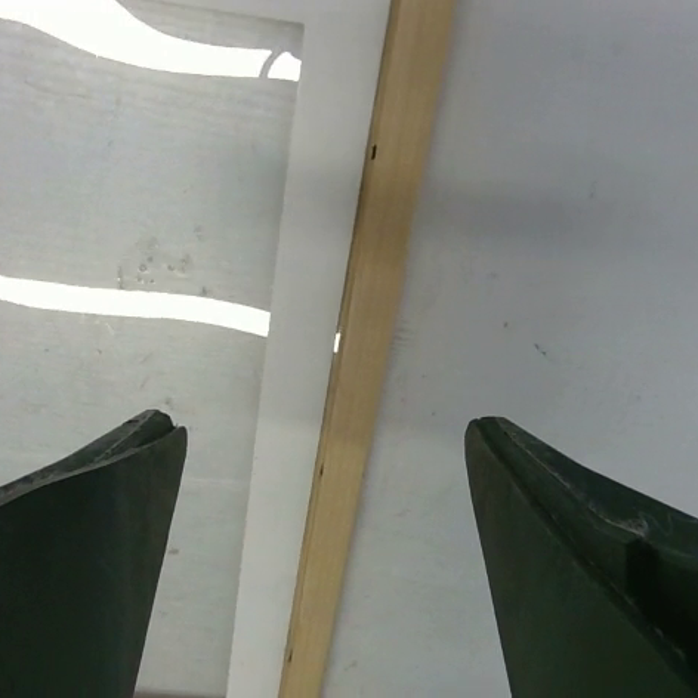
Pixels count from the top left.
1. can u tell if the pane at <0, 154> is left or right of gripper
left
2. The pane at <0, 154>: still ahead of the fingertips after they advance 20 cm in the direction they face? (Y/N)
N.
